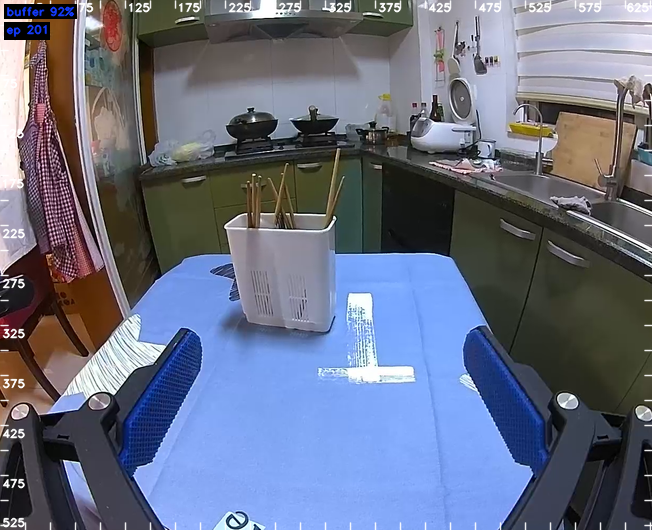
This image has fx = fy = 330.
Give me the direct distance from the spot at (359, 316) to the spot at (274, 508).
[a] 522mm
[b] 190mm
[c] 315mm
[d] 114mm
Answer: c
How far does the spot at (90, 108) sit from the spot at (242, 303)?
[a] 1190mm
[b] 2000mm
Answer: a
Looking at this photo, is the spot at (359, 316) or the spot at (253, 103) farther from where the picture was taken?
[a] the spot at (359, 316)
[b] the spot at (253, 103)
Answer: b
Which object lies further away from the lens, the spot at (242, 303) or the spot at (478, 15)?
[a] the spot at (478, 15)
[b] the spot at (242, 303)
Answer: a
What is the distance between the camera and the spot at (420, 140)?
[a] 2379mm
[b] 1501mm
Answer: b
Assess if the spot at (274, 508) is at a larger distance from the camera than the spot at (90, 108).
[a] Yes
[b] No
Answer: b
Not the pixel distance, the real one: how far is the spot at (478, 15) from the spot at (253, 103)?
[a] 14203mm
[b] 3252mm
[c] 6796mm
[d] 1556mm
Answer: d
